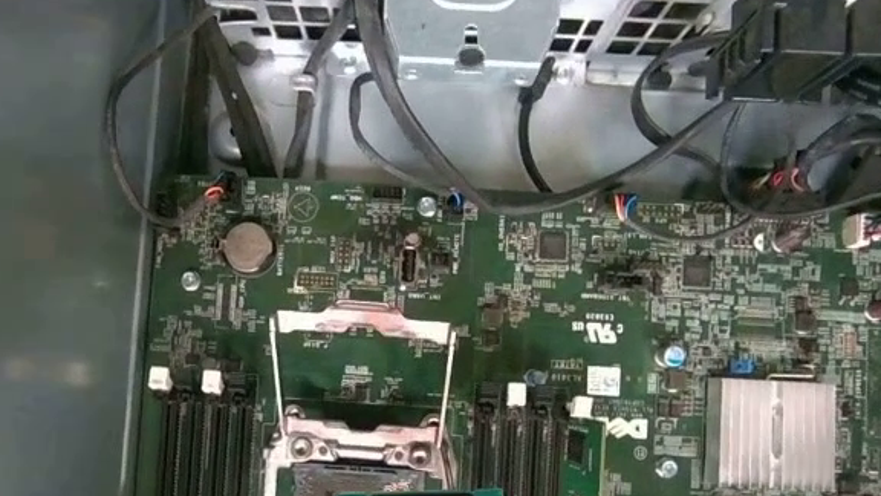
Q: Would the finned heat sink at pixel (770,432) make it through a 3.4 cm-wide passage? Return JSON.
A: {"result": false}
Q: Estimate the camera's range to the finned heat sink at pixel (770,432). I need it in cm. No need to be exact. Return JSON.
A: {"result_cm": 23}
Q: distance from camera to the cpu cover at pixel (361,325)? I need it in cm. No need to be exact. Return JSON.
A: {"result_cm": 24}
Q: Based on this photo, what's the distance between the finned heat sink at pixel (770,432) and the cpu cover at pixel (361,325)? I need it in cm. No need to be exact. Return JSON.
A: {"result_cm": 16}
